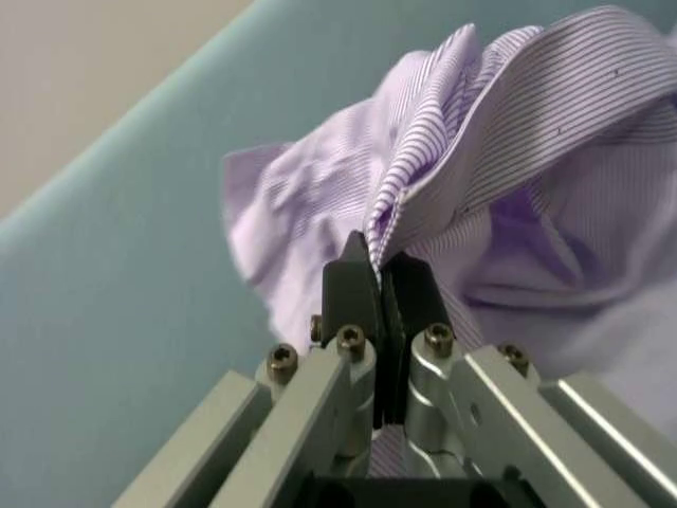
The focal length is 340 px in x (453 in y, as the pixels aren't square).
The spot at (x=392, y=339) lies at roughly 10 cm from the camera.
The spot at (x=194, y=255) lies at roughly 51 cm from the camera.
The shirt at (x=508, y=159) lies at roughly 13 cm from the camera.
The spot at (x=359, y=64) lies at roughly 52 cm from the camera.
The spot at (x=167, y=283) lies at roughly 51 cm from the camera.
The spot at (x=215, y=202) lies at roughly 51 cm from the camera.
